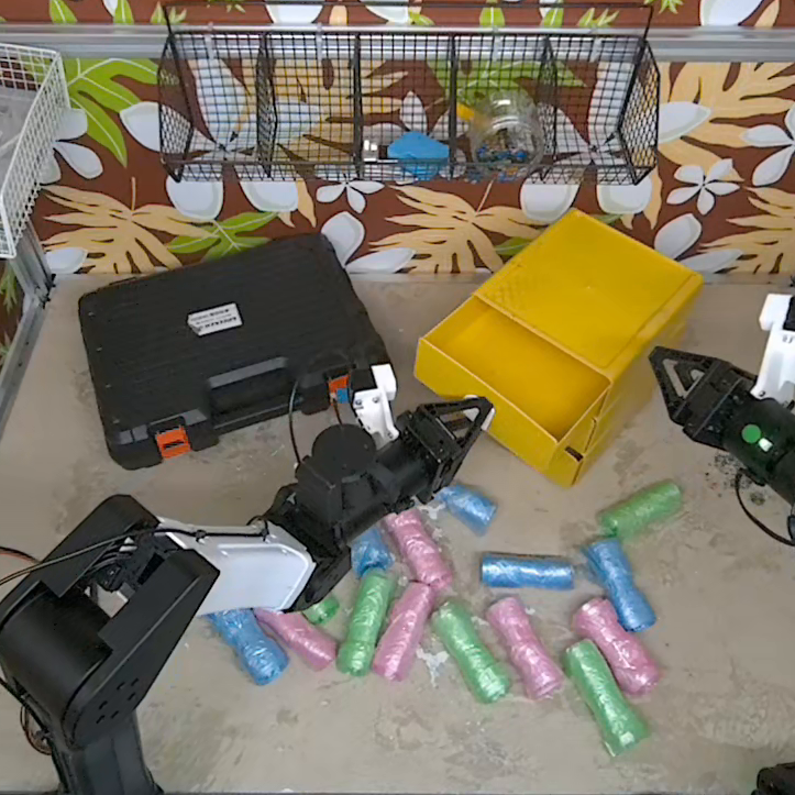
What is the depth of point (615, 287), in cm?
91.7
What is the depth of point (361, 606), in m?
0.88
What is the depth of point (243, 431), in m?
1.04
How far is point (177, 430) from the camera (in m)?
0.99
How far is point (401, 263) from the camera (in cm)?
126.3
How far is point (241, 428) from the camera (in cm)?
104.0
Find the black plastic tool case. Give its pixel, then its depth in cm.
(185, 357), 105.7 cm
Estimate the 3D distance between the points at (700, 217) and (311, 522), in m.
0.79
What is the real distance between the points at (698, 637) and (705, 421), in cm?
36.2
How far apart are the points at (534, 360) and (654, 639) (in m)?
0.33
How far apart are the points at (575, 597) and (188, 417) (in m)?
0.50
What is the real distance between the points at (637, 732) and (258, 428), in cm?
56.2
